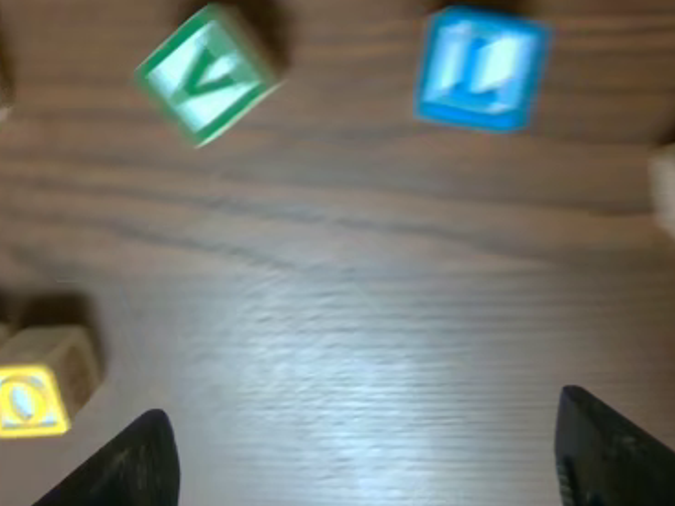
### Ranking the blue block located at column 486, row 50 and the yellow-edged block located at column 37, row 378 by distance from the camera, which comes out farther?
That would be the yellow-edged block.

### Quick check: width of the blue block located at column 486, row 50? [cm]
Just about 3.4 centimetres.

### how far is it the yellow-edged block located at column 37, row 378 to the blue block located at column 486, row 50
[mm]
Roughly 190 millimetres in a straight line.

